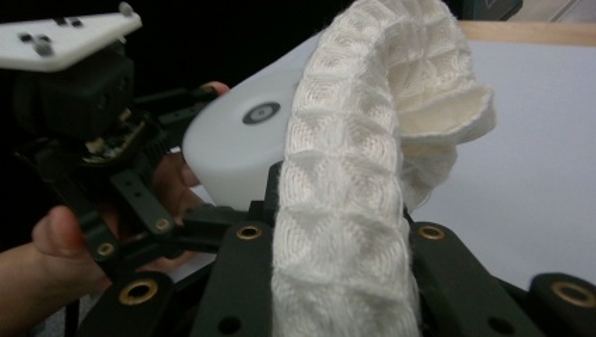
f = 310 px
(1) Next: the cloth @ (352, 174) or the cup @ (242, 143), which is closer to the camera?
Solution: The closer one is the cloth.
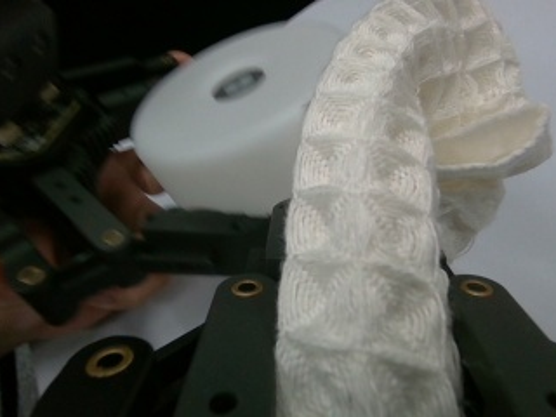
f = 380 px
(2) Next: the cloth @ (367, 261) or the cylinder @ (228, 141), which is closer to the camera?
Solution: The closer one is the cloth.
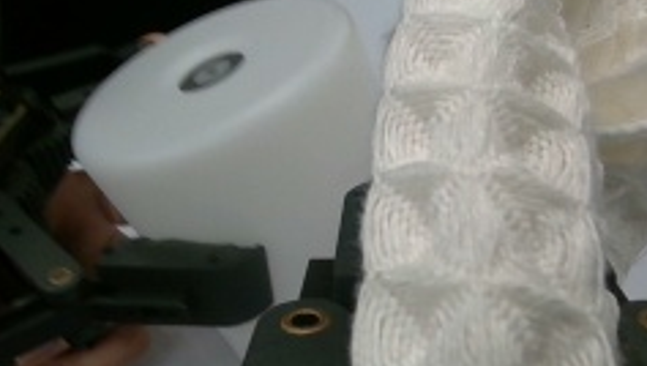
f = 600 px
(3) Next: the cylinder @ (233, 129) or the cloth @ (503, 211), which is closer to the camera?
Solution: The closer one is the cloth.
